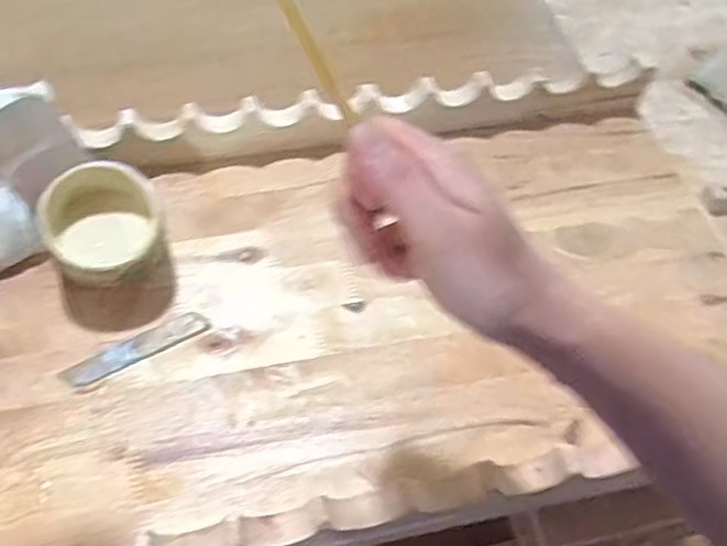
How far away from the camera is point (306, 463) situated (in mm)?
446

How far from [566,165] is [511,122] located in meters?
0.06

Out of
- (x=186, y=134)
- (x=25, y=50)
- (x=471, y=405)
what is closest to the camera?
(x=471, y=405)

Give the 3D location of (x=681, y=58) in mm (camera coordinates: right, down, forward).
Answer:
(429, -289, 936)

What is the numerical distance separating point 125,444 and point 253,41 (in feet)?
1.43

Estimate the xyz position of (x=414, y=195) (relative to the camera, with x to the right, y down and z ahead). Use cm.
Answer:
(2.0, -3.1, 27.6)

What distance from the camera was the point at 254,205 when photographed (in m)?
0.56

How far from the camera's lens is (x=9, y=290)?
1.660 feet

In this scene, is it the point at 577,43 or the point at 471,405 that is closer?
the point at 471,405

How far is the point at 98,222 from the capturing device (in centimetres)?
47.1

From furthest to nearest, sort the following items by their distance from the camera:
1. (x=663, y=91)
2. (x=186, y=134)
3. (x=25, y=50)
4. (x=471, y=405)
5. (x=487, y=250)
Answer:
(x=663, y=91) → (x=25, y=50) → (x=186, y=134) → (x=471, y=405) → (x=487, y=250)

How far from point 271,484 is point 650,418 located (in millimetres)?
243

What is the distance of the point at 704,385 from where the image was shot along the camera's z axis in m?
0.29

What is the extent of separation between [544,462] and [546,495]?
0.062 feet

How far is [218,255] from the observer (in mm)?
534

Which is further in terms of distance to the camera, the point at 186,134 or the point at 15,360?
the point at 186,134

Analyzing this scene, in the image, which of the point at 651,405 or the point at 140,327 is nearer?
the point at 651,405

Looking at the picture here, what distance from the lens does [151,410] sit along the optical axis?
465 millimetres

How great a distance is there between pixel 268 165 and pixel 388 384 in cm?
21.8

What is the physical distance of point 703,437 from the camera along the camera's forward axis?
284mm

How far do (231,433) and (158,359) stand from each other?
2.99 inches

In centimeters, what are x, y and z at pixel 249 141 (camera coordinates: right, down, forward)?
(-9.3, -10.7, 56.4)

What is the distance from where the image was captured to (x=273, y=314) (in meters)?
0.51
